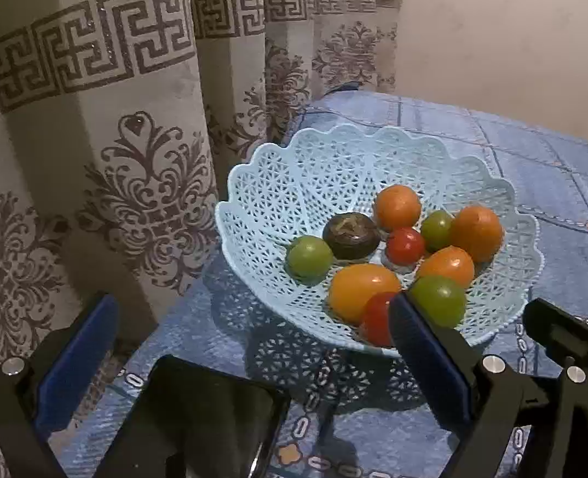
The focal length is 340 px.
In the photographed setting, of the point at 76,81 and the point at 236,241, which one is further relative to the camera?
the point at 236,241

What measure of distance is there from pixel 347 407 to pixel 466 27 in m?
1.170

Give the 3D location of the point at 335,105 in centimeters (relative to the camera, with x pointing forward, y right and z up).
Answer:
(44.1, 6.2, 18.3)

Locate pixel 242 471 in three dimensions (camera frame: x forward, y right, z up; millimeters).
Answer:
(134, -21, -114)

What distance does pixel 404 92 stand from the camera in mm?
1081

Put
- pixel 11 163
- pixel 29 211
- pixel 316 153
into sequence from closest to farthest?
pixel 11 163, pixel 29 211, pixel 316 153

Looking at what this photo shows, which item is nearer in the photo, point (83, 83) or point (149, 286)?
point (83, 83)

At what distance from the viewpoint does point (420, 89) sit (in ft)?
3.439

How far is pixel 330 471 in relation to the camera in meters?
0.138

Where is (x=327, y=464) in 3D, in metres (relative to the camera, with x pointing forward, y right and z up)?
(0.141, 0.020, -0.113)

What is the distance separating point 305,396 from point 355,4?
2.355 ft

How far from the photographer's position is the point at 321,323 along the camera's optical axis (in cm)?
18.8

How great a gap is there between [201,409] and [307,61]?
42.1 centimetres

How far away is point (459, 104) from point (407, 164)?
0.971 meters

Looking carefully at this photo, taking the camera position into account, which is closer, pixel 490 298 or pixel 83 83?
pixel 83 83

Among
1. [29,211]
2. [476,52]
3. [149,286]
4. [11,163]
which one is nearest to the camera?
[11,163]

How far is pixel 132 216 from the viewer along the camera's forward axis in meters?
0.201

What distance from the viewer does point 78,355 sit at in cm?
7.4

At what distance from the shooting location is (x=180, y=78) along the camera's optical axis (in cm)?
17.2

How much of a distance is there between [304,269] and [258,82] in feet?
0.568

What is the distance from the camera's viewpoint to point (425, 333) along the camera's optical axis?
0.299 feet

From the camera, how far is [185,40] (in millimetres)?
164
